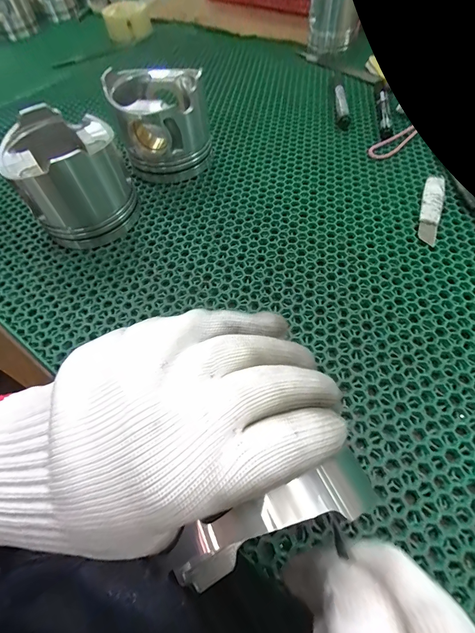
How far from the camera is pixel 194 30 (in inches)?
27.85

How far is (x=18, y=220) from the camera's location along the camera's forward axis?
38.3 centimetres

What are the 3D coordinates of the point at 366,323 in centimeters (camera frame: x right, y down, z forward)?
(11.7, 0.6, 28.3)

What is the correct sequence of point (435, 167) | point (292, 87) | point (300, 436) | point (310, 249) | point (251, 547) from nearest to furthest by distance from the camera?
1. point (300, 436)
2. point (251, 547)
3. point (310, 249)
4. point (435, 167)
5. point (292, 87)

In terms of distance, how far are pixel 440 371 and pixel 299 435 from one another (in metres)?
0.204

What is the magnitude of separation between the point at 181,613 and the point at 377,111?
0.625 m

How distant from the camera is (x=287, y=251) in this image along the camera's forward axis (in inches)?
13.12

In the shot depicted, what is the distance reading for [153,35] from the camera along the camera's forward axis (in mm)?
660

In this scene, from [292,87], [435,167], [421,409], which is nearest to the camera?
[421,409]

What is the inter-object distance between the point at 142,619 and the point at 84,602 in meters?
0.049

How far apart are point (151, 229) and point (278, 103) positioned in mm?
315

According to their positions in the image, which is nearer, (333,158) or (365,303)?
(365,303)

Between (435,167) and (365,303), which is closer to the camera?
(365,303)

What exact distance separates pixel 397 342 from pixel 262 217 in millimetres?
198

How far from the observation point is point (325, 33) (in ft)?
1.816

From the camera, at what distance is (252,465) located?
0.102m

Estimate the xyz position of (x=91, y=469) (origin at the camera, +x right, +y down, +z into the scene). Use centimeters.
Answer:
(-5.8, 6.0, 12.4)

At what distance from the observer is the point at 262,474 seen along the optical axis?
0.102 m

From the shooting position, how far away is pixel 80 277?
1.093ft

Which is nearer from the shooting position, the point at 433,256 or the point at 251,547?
the point at 251,547

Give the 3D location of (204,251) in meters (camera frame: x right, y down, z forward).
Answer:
(-0.036, -0.071, 0.341)

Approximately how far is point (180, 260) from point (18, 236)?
0.667 feet

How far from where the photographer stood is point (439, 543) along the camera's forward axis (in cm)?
19.8
